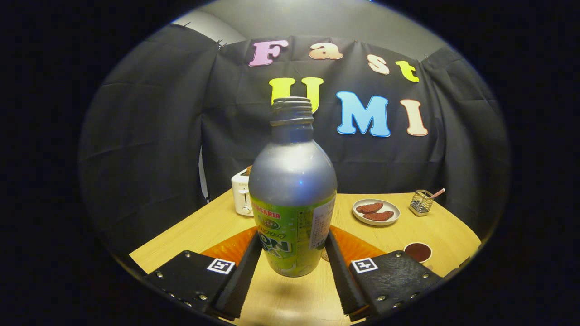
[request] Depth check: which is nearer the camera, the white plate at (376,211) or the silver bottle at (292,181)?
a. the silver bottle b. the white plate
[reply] a
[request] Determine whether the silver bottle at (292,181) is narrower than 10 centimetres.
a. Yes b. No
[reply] a
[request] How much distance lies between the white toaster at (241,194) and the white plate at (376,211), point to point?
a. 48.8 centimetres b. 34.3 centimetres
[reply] a
